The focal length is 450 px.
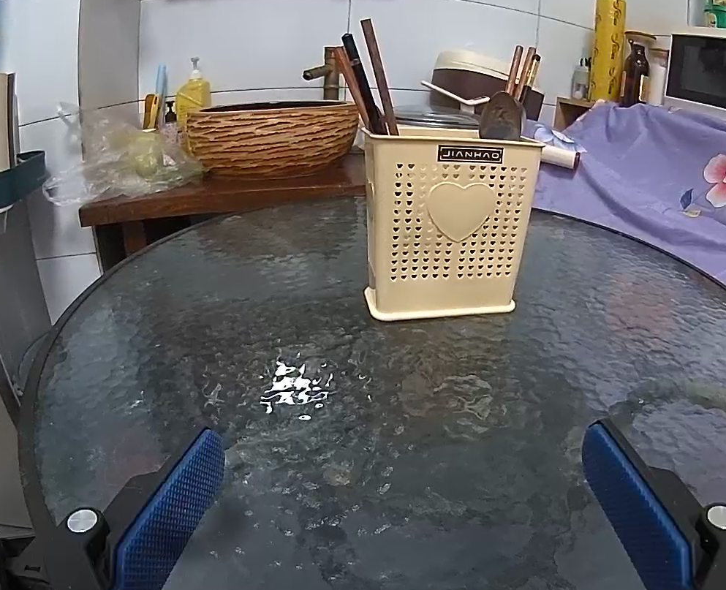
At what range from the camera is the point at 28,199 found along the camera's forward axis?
750 mm

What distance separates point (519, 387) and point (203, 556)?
0.759 feet

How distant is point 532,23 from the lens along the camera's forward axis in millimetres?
1147

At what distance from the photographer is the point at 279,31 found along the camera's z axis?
1.06m

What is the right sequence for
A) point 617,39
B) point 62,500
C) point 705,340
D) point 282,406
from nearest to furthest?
point 62,500 → point 282,406 → point 705,340 → point 617,39

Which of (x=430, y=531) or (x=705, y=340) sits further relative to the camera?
(x=705, y=340)

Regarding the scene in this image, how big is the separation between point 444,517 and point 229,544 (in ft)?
0.35

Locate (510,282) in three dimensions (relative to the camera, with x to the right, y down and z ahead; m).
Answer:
(0.131, -0.011, 0.385)

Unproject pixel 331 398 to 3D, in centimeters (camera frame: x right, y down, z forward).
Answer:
(-2.1, 6.8, 29.3)

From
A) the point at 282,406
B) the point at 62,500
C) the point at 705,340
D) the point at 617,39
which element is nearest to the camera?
the point at 62,500

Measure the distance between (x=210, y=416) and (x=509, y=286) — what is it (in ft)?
0.89

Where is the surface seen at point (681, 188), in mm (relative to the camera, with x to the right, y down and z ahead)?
(685, -236, 773)

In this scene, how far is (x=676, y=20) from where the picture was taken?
87.4 cm

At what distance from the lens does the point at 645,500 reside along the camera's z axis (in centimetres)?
6.9

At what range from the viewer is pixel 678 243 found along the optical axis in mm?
686

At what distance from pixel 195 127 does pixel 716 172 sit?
3.566 feet

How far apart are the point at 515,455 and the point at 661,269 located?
1.391 ft

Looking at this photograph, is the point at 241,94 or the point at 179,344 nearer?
the point at 179,344

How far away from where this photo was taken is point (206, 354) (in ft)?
1.10

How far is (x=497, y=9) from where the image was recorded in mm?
1115

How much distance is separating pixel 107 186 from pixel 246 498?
2.500ft

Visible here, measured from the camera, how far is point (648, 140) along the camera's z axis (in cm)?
88.5
